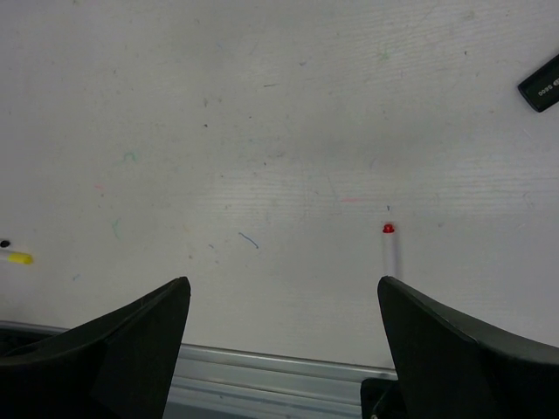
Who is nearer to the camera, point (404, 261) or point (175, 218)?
point (404, 261)
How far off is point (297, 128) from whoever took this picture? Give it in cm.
roughly 28.9 centimetres
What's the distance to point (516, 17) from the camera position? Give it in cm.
roughly 22.1 centimetres
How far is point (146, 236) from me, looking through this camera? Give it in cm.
roughly 37.9 centimetres
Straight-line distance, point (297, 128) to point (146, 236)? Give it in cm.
roughly 21.1 centimetres
